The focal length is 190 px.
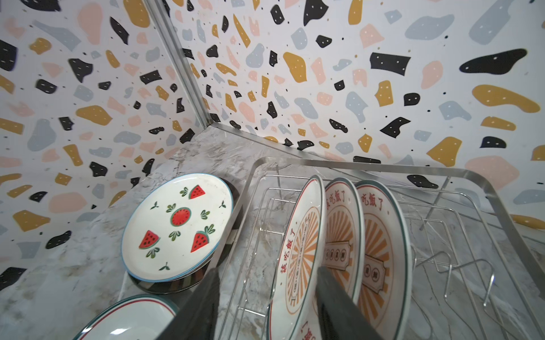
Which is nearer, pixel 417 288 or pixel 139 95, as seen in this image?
pixel 417 288

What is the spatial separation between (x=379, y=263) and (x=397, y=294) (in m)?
0.034

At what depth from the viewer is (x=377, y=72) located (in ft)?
0.995

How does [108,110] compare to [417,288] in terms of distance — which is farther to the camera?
[108,110]

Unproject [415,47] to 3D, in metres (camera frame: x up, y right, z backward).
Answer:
(0.155, 0.200, -0.259)

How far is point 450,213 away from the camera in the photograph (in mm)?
322

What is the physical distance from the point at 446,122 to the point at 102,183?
0.748 m

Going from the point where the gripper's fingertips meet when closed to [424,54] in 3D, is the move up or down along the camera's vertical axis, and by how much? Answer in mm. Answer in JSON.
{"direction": "up", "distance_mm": 196}

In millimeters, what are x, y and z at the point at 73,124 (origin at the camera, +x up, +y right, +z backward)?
(93, -438, -428)

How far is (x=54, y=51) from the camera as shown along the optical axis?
1.240ft

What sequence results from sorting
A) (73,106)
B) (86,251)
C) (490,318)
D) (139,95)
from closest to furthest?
(490,318), (86,251), (73,106), (139,95)

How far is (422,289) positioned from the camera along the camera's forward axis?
0.851 ft

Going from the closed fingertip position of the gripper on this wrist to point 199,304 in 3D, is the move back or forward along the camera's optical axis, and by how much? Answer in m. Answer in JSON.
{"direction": "back", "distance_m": 0.026}

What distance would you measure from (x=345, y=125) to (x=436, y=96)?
144mm

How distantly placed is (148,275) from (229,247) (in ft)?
0.424

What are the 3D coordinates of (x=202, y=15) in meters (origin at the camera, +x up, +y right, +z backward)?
(0.321, -0.146, -0.426)

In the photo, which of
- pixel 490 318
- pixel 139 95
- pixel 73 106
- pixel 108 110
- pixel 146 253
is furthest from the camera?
pixel 139 95

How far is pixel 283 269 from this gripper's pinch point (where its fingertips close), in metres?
0.179

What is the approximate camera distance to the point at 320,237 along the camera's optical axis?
0.504ft

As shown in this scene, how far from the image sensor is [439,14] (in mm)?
230

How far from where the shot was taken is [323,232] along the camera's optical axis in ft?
0.515

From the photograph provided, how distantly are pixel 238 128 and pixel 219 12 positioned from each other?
0.288 m

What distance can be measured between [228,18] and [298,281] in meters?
0.461

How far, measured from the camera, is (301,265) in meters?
0.199

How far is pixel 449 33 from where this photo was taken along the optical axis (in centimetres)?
23.4

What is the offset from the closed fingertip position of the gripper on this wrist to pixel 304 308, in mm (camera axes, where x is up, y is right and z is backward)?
(-41, 26, -39)
